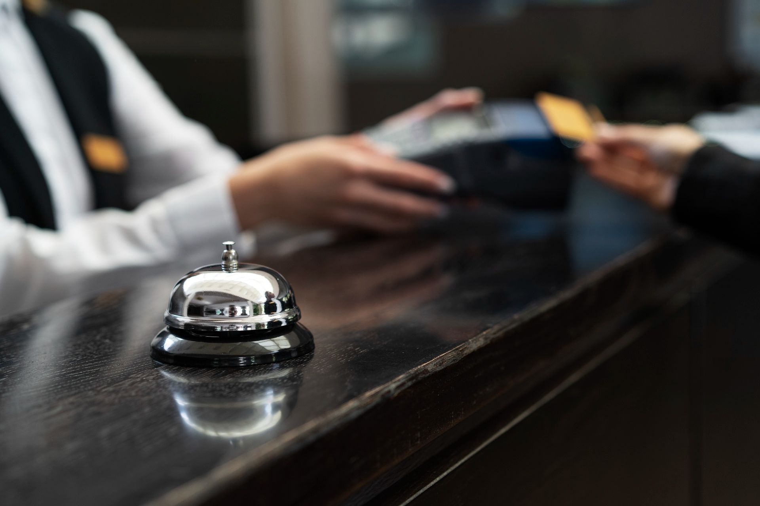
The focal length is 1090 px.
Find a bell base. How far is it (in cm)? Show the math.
Position in the image: (229, 350)
Edge pixels: (151, 350), (313, 344)
Size in pixels = √((313 − 151)² + (350 − 344)²) = 162 px
True size ≈ 7.8 cm
Depth = focal length × true size ÷ size in pixels = 1090 × 7.8 ÷ 162 = 52.5 cm
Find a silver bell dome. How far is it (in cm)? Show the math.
Position in the image: (231, 317)
Edge pixels: (164, 321), (299, 312)
Size in pixels = √((299 − 164)² + (321 − 312)²) = 135 px
True size ≈ 6.5 cm
Depth = focal length × true size ÷ size in pixels = 1090 × 6.5 ÷ 135 = 52.5 cm
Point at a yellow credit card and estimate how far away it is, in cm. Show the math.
Position in the image: (566, 117)
Edge pixels: (536, 95), (593, 137)
Size in pixels = √((593 − 536)² + (137 − 95)²) = 71 px
True size ≈ 5.7 cm
Depth = focal length × true size ÷ size in pixels = 1090 × 5.7 ÷ 71 = 87.5 cm
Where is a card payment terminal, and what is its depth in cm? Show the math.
Position in the image: (498, 149)
Edge pixels: (366, 133), (592, 135)
Size in pixels = √((592 − 366)² + (135 − 133)²) = 226 px
True size ≈ 17.6 cm
Depth = focal length × true size ÷ size in pixels = 1090 × 17.6 ÷ 226 = 84.9 cm
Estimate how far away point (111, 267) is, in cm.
81.0
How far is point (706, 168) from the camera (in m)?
0.798
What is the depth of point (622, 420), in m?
0.669
